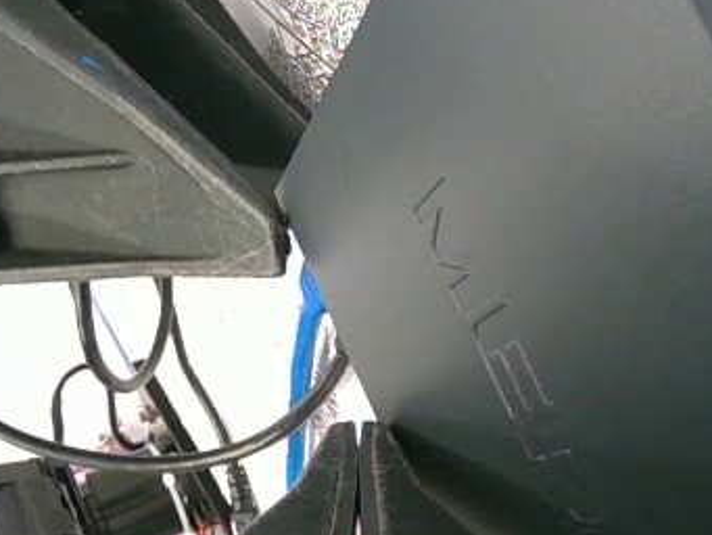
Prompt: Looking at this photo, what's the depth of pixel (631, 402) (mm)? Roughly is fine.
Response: Its depth is about 81 mm.

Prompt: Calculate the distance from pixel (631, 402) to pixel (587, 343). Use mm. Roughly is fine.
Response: Somewhere around 8 mm.

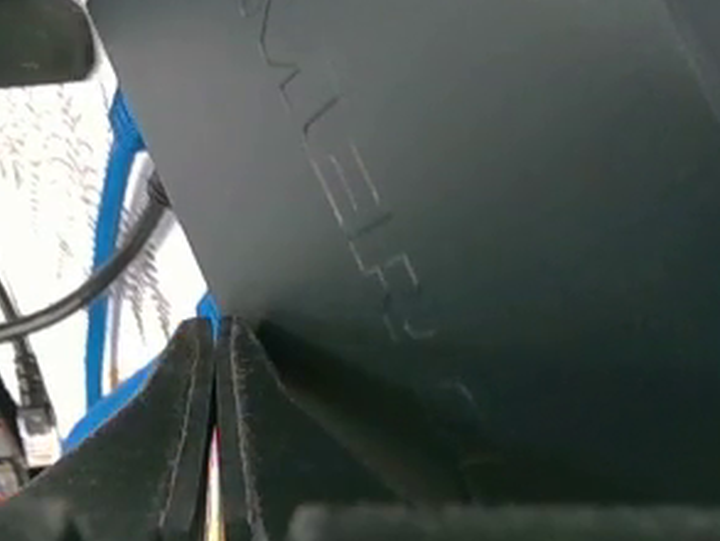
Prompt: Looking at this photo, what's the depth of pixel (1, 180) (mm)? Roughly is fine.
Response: Its depth is about 334 mm.

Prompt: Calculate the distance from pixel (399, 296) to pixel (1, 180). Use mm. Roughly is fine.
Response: Somewhere around 262 mm.

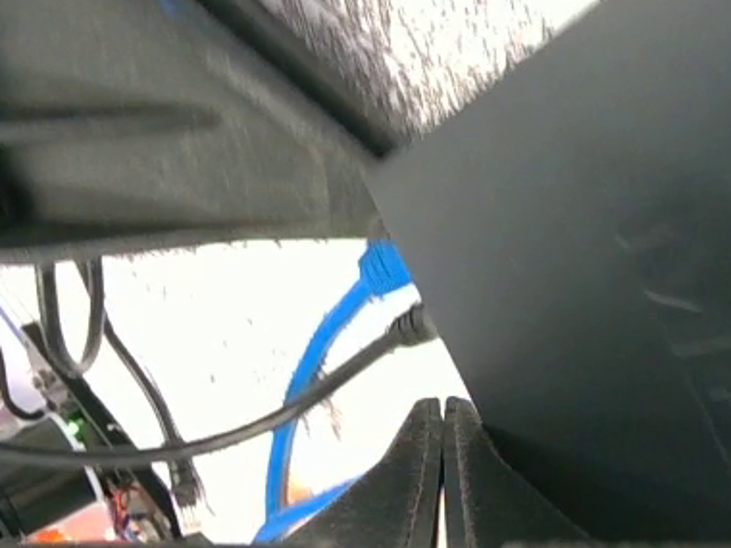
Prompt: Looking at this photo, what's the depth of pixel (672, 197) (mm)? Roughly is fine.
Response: Its depth is about 80 mm.

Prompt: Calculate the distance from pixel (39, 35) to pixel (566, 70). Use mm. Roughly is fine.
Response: Somewhere around 88 mm.

